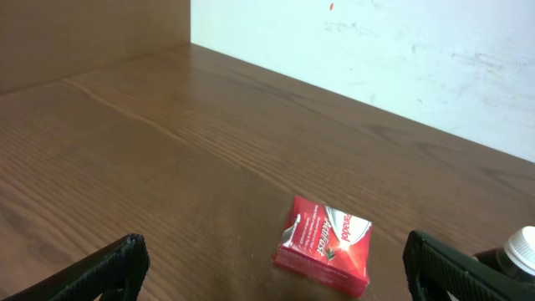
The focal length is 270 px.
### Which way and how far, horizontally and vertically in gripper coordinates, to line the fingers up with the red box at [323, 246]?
right 50 millimetres / down 115 millimetres

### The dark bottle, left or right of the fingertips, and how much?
right 174 millimetres

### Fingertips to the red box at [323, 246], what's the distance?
170 millimetres

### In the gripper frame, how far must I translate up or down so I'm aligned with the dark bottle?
down 82 millimetres

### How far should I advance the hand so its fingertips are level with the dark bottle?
69 millimetres

